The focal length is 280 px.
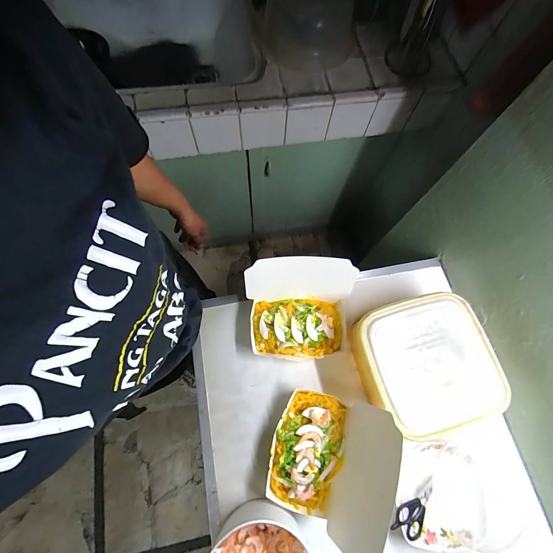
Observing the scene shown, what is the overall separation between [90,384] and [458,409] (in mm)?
503

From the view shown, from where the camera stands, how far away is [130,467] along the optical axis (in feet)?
3.58

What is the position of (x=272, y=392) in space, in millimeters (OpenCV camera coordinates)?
(-7, 222, 535)

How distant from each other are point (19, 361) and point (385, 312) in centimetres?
46.7

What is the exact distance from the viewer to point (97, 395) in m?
0.23

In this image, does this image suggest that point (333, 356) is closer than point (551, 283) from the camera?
No

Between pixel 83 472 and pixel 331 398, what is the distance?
3.741 feet

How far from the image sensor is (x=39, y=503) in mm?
1029

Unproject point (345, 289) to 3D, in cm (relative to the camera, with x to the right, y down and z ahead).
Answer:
(13.0, 2.4, 52.8)

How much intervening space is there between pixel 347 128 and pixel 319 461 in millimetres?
755

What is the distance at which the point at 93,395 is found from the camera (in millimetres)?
230

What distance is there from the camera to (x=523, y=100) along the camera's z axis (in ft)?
1.30

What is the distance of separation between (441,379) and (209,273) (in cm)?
111.0

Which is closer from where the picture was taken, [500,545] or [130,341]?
[130,341]

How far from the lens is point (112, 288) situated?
21.9 centimetres

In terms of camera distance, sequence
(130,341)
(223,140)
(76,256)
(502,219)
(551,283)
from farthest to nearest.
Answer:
(223,140)
(502,219)
(551,283)
(130,341)
(76,256)

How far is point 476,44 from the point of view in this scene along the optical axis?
69.6 cm

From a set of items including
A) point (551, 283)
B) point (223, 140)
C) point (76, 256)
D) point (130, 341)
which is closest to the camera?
point (76, 256)

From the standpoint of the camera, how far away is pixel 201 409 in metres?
0.52

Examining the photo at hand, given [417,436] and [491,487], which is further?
[491,487]

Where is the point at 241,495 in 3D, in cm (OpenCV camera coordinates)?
(-6.0, 37.7, 48.2)

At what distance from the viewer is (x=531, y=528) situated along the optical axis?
0.49 metres

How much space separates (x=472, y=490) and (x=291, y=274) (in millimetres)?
480
